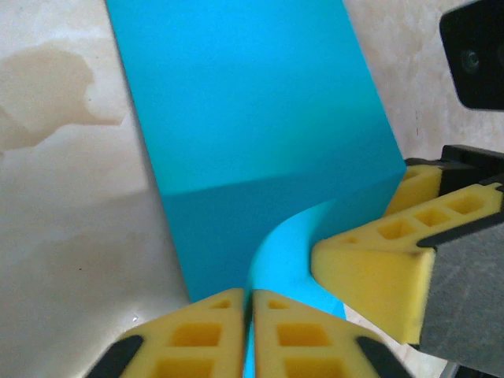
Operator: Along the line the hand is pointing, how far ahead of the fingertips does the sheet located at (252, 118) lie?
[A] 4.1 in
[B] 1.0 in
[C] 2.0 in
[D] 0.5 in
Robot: [C] 2.0 in
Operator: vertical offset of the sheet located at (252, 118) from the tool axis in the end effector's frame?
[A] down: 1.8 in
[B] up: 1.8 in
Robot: [B] up: 1.8 in
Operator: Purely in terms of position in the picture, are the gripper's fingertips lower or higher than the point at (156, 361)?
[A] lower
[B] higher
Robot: [B] higher
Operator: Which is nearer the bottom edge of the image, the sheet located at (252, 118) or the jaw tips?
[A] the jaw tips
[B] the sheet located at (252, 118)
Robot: [A] the jaw tips
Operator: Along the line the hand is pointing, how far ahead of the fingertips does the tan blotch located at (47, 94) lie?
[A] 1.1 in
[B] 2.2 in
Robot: [A] 1.1 in
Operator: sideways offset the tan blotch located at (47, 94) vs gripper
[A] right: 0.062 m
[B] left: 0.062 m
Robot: [B] left: 0.062 m
